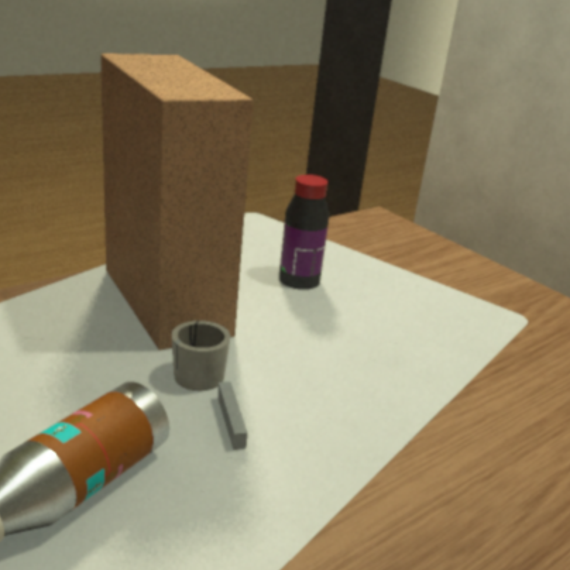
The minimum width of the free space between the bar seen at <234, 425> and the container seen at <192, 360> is 10 millimeters.
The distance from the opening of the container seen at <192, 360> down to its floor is 35 millimeters.
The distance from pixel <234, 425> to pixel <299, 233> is 248 millimeters.
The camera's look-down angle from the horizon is 27°.
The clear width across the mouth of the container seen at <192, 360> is 35 millimeters.
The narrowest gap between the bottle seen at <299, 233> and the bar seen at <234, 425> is 195 millimeters.
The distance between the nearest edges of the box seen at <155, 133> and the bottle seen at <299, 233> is 86 millimeters.
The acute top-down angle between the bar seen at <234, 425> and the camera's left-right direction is 75°.
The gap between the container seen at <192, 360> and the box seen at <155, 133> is 23 millimeters.
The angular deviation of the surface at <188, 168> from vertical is 0°.
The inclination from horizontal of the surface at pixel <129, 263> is 90°.
